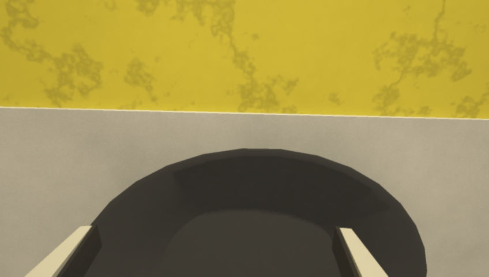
Estimate the vertical offset, in the gripper frame, from the end-effector axis to the spot at 358,138. Answer in a sentence.

The TCP, moving up or down in the tool frame to center on the spot at 358,138, needs to go 0.013m up.

Calculate the end-effector-frame translation, excluding approach, that aligns the gripper with the spot at 131,3. Answer in a sentence.

Relative to where the gripper currently aims, the spot at 131,3 lies 0.034m left and 0.070m up.

What movement along the gripper's own three axes takes its tips to the spot at 422,82? Answer in a sentence.

The TCP reaches the spot at 422,82 after a tool-frame translation of 0.085m right, 0.039m up and 0.051m forward.

How much more must the gripper move forward for its fingers to be level with the spot at 131,3? Answer in a sentence.

Moving straight along its axis, the tool tip reaches the level of the spot at 131,3 after 0.047m.

Sideways move to line up with the spot at 358,138, please. Answer in a sentence.

To be in line with the spot at 358,138, the fingertips should slide 0.061m right.

From the tips of the fingers, how far forward along the approach axis is the spot at 358,138? Answer in a sentence.

The approach depth from the fingertips to the spot at 358,138 is about 0.049m.

